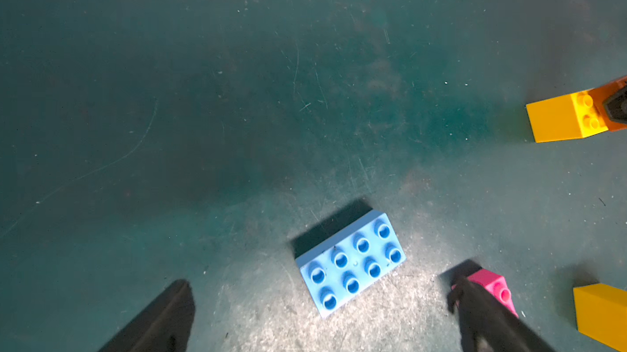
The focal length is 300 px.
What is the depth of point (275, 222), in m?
0.189
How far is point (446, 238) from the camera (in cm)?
21.7
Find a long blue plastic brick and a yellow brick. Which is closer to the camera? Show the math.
Long blue plastic brick: at (362, 253), depth: about 17.7 cm
Yellow brick: at (618, 318), depth: about 21.1 cm
Depths: 17.7 < 21.1
Closer to the camera: long blue plastic brick
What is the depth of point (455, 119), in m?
0.231
